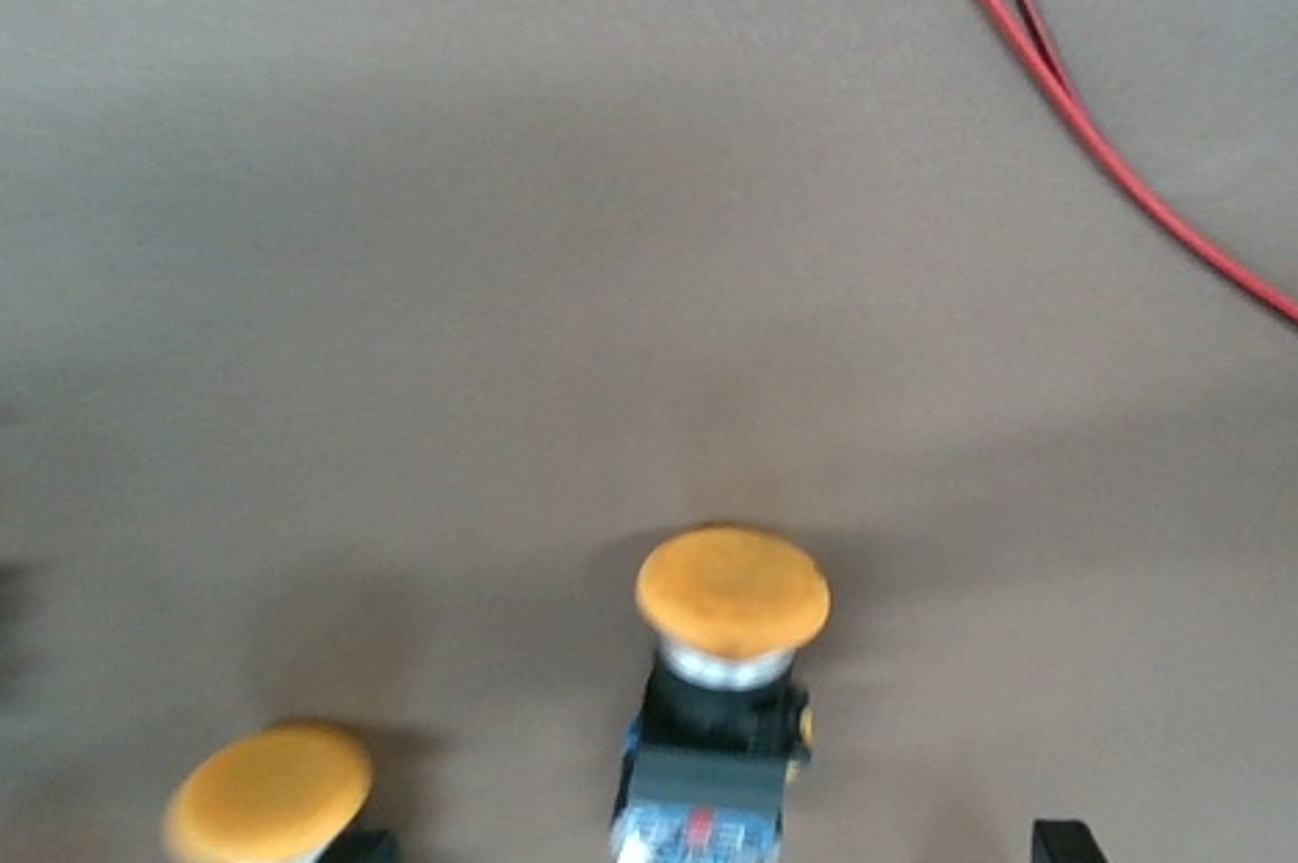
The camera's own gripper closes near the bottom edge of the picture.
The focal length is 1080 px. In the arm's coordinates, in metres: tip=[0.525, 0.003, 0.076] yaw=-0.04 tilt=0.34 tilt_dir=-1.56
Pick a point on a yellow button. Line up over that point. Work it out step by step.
Yellow button: pixel (729, 590)
Spot straight below the gripper: (730, 658)
Error right in the picture: about 0.000 m
Error up in the picture: about 0.009 m
Picture right, in the arm's axes = (cos(yaw), sin(yaw)) = (cos(-0.04), sin(-0.04)) = (0.999, -0.040)
Picture up, in the arm's axes = (-sin(yaw), cos(yaw)) = (0.040, 0.999)
Move = error right * picture right + error up * picture up = 0.000 * (0.999, -0.040) + 0.009 * (0.040, 0.999) = (0.000, 0.009) m
Goal = tip + move = (0.525, 0.003) + (0.000, 0.009) = (0.525, 0.012) m
Length of the move = sqrt(0.000^2 + 0.009^2) = 0.009 m
Lined up to begin with (within 0.02 m)? 0.009 < 0.02, so yes
